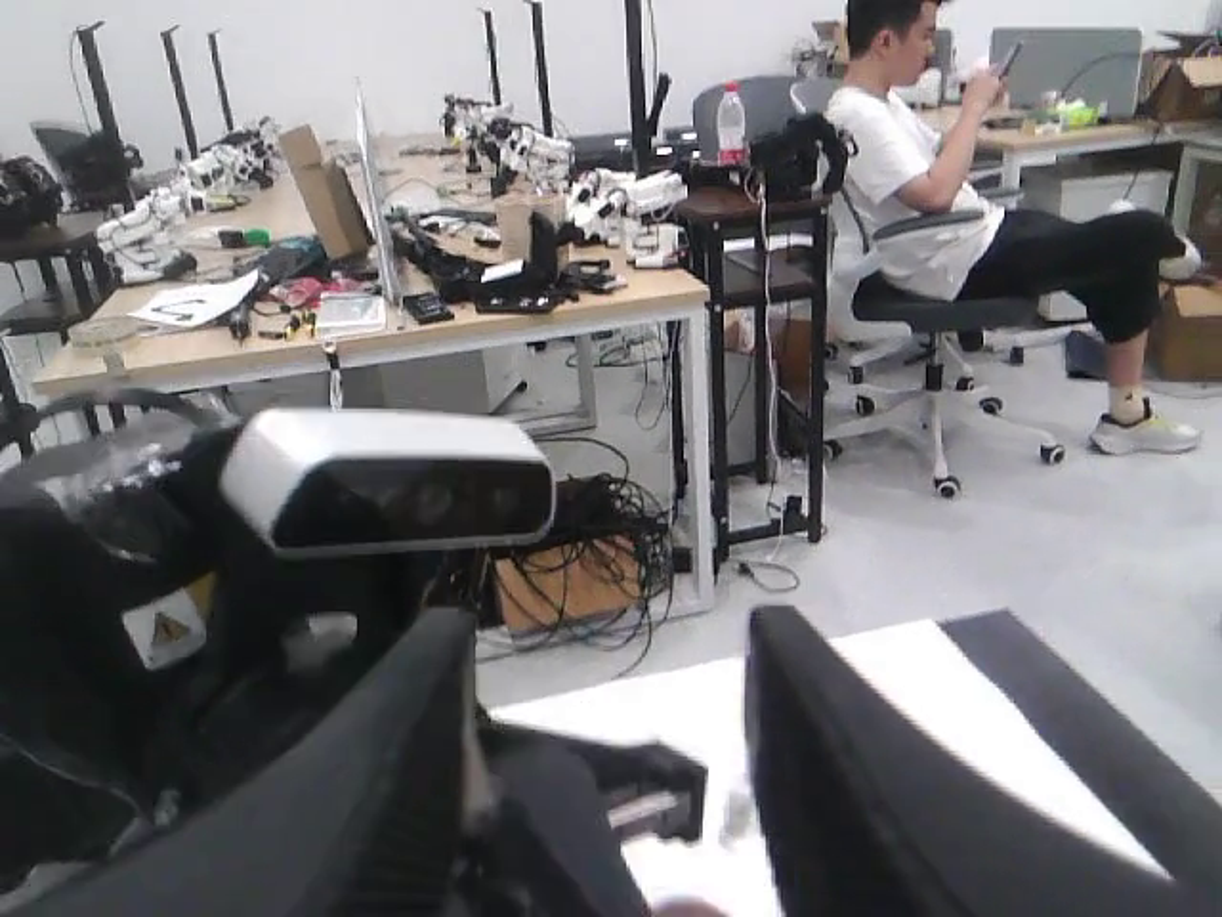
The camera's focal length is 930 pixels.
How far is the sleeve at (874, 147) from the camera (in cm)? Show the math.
Physical size ≈ 21.3 cm
Endpoints: (850, 111), (900, 185)
Size in pixels = √((900 − 850)² + (185 − 111)²) = 89 px
Depth = focal length × physical size / size in pixels = 930 × 21.3 / 89 = 222.6 cm
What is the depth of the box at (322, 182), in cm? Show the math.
Physical size ≈ 30.0 cm
Endpoints: (299, 129), (354, 255)
Size in pixels = √((354 − 299)² + (255 − 129)²) = 137 px
Depth = focal length × physical size / size in pixels = 930 × 30.0 / 137 = 203.6 cm
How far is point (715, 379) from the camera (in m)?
2.16
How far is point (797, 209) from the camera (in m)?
2.02
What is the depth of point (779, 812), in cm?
10.4
